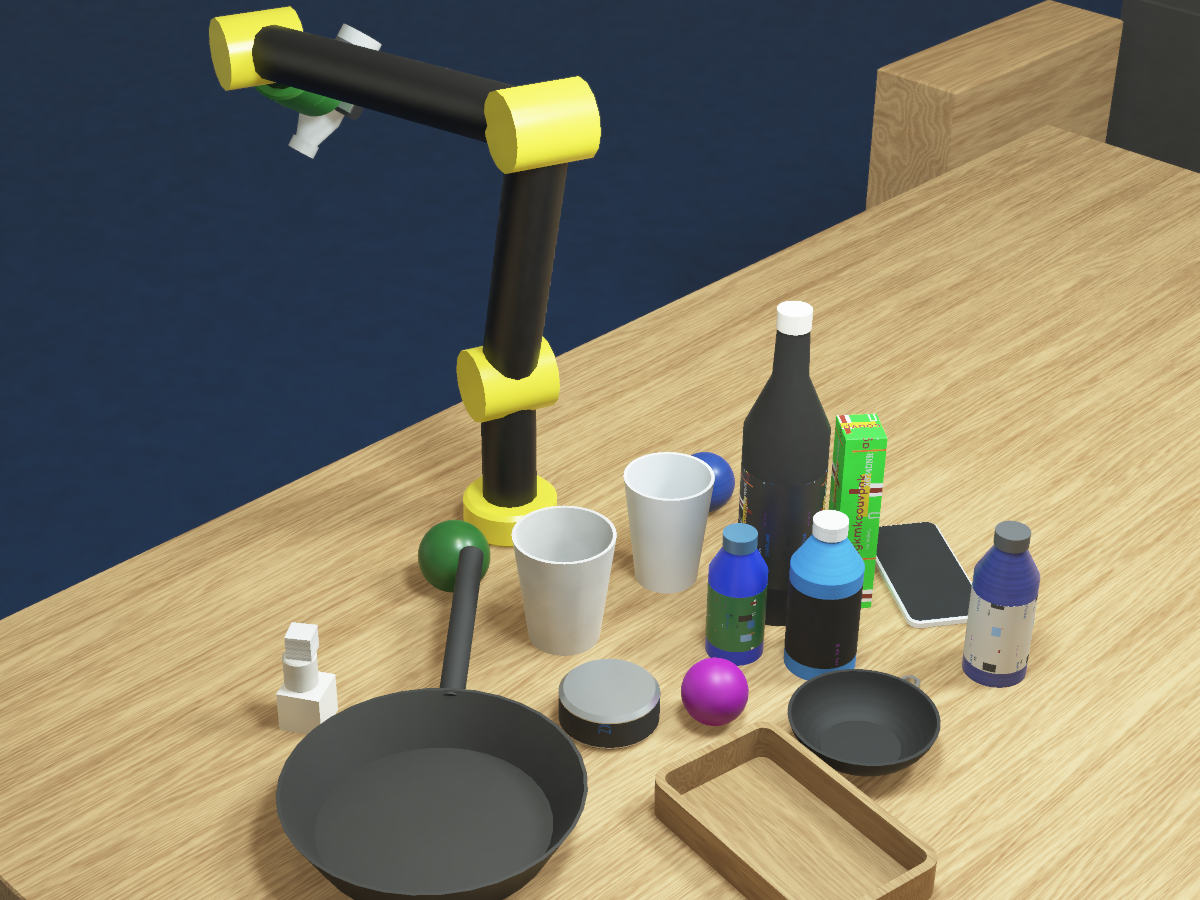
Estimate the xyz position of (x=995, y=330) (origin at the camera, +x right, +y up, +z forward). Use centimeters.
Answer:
(45.4, 13.7, 227.1)

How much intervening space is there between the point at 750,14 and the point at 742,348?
384.1 cm

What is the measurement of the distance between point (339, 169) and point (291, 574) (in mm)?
3151

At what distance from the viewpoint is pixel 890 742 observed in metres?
1.639

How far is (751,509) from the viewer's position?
5.685 ft

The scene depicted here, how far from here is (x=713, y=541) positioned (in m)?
1.897

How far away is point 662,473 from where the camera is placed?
1832 millimetres

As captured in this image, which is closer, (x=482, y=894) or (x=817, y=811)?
(x=482, y=894)

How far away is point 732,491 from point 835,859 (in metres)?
0.489

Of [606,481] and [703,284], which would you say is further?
[703,284]

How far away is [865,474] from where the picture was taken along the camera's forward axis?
1730 mm

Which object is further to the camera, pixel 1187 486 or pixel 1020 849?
pixel 1187 486

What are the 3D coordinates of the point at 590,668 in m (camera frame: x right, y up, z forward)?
(-0.008, -0.184, 1.670)

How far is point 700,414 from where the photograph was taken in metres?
2.103

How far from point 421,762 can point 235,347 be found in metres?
2.588

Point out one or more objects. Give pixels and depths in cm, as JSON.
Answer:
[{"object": "block", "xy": [301, 642], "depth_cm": 161.3}, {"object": "bowl", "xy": [864, 721], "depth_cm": 166.2}]

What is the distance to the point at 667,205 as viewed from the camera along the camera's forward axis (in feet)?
15.435

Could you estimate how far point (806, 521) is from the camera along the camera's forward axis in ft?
5.672
